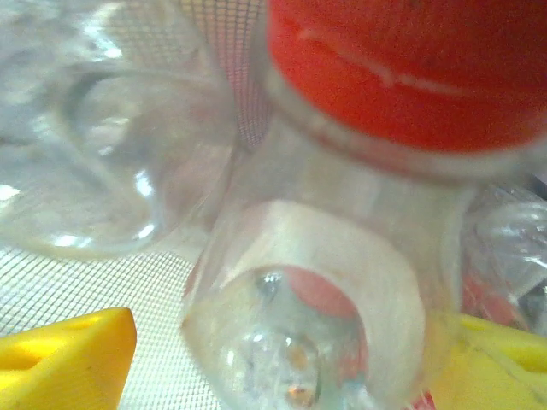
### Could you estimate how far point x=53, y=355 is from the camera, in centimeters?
around 6.6 cm

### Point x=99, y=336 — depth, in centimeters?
around 7.8 cm

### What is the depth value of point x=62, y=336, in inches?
around 2.9 in

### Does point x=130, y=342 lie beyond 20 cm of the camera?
no

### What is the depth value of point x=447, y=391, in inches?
around 3.1 in

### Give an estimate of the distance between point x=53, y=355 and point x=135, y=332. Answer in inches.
around 1.3 in

